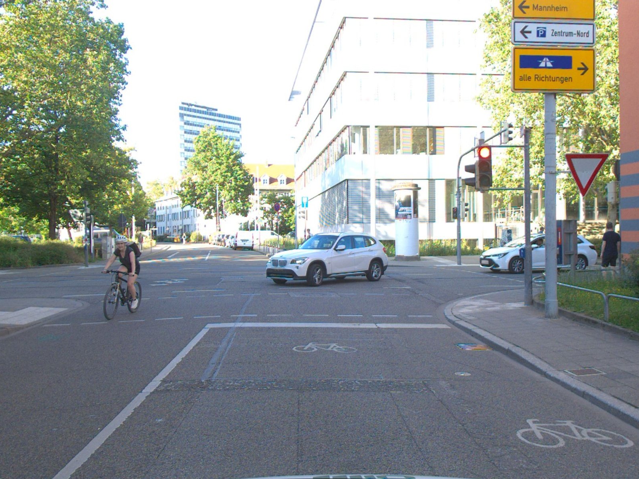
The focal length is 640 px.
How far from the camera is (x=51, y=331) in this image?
11544 mm

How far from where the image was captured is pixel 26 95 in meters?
30.0

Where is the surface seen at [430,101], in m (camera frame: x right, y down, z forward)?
(8.26, -9.74, 47.71)

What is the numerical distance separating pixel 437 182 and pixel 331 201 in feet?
36.8

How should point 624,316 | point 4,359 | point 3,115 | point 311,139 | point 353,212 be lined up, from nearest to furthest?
point 4,359, point 624,316, point 3,115, point 353,212, point 311,139

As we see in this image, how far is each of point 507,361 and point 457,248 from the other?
33152 mm

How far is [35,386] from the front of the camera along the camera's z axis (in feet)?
23.6

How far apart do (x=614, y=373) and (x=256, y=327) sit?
19.1 feet

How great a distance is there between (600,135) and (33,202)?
116 ft

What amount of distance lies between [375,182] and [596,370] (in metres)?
36.3

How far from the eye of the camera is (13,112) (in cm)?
3699

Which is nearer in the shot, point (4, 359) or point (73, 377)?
point (73, 377)

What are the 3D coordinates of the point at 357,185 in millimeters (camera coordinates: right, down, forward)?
(2759, -3794, 47173)

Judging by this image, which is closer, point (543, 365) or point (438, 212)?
point (543, 365)

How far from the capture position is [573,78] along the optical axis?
11098 mm

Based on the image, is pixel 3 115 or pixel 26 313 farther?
pixel 3 115

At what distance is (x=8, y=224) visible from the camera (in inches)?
2982

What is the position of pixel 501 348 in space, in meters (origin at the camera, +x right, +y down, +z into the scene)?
(2.63, 1.50, 9.27)

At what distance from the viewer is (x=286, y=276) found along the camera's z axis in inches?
762

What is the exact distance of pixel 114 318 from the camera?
12.9 meters

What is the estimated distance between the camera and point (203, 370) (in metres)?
7.49

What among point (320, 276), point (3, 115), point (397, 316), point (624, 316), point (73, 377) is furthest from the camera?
point (3, 115)

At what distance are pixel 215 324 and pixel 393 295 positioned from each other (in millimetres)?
6383
